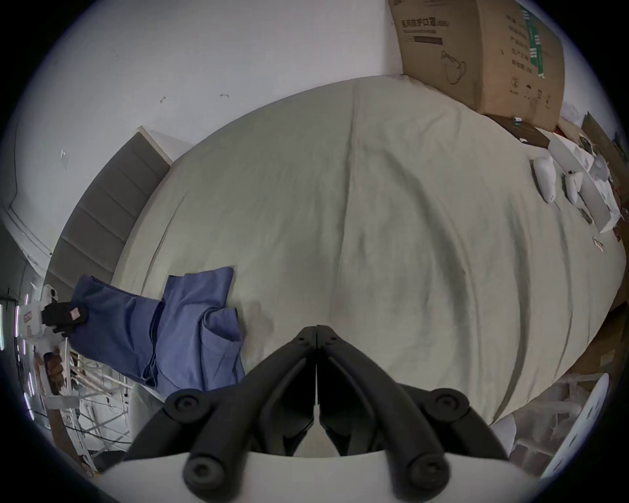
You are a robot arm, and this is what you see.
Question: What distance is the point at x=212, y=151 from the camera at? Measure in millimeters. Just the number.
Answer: 605

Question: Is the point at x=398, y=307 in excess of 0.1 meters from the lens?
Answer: Yes.

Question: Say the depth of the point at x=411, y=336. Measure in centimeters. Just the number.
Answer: 14.8

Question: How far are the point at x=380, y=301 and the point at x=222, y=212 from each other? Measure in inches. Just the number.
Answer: 12.8

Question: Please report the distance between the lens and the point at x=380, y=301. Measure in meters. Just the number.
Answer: 0.173

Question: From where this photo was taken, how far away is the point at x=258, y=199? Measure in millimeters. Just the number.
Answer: 315

